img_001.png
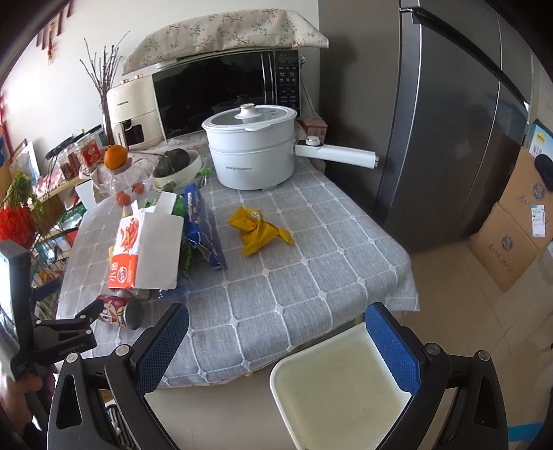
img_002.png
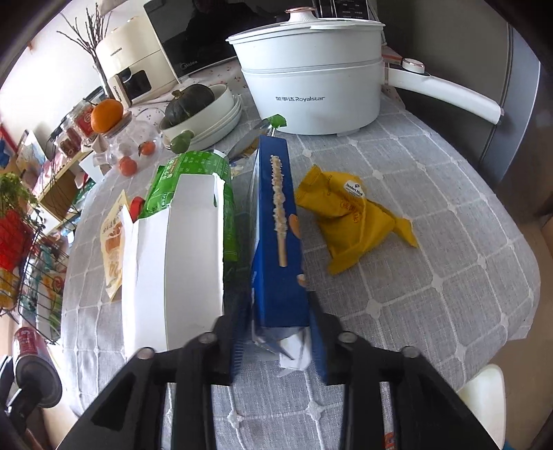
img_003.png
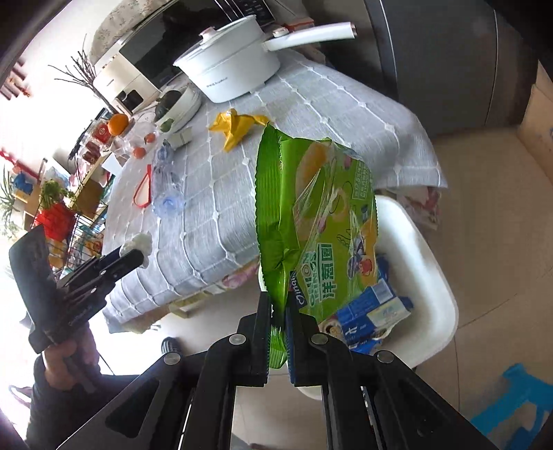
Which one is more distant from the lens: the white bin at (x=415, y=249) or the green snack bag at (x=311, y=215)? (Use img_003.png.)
the white bin
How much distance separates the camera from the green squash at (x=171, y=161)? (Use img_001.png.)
49 cm
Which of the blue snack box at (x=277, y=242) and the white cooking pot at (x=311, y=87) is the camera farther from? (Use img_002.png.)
the white cooking pot
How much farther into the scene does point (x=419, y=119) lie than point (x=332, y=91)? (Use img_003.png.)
11 cm
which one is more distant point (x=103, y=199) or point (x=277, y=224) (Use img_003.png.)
point (x=103, y=199)
